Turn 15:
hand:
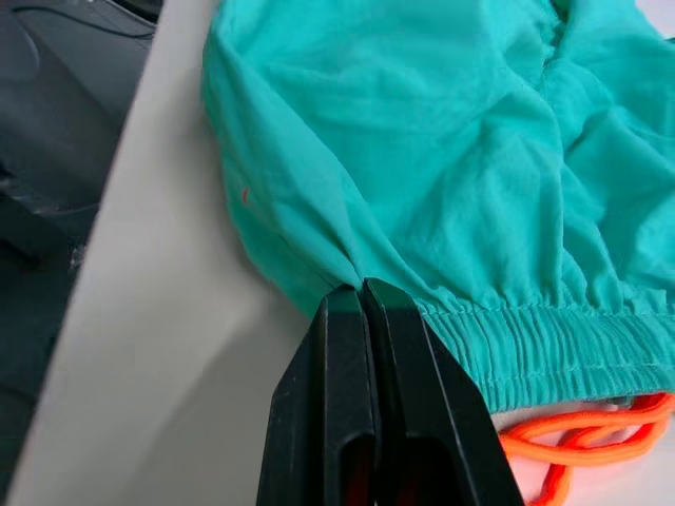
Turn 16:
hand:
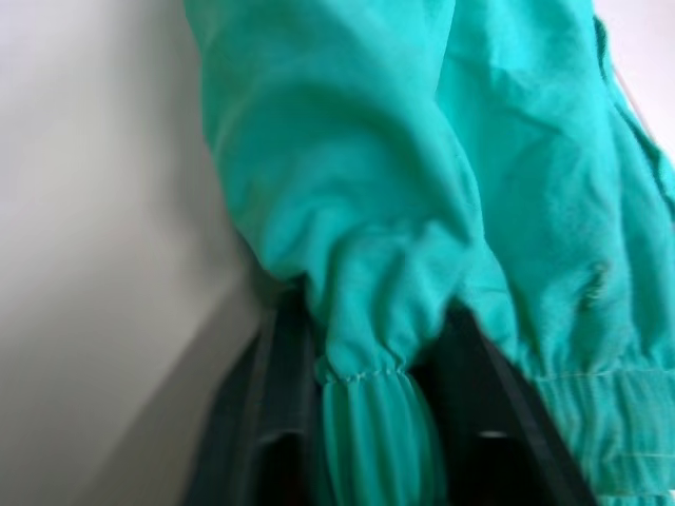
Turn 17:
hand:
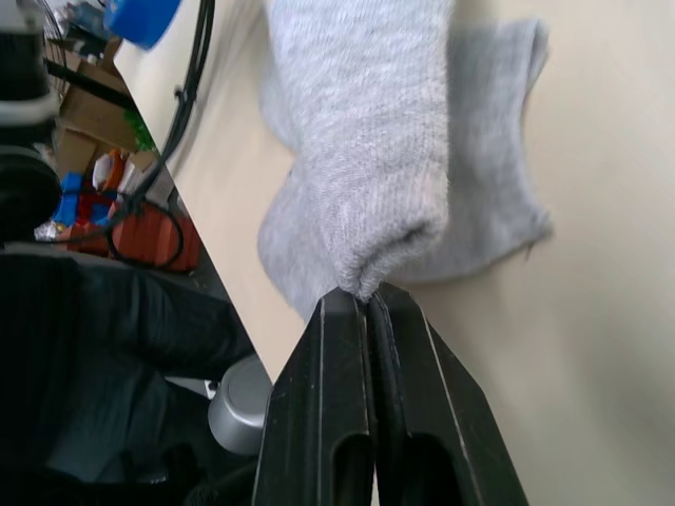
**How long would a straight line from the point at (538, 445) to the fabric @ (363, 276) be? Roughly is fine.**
7 cm

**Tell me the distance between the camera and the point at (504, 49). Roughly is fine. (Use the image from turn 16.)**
11 cm

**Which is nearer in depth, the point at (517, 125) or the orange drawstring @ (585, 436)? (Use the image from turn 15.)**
the orange drawstring @ (585, 436)

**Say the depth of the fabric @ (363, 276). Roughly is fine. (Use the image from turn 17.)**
8 cm

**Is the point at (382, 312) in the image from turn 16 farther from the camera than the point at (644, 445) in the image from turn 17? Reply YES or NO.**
NO

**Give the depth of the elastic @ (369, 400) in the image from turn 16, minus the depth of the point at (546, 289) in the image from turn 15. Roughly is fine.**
-5 cm

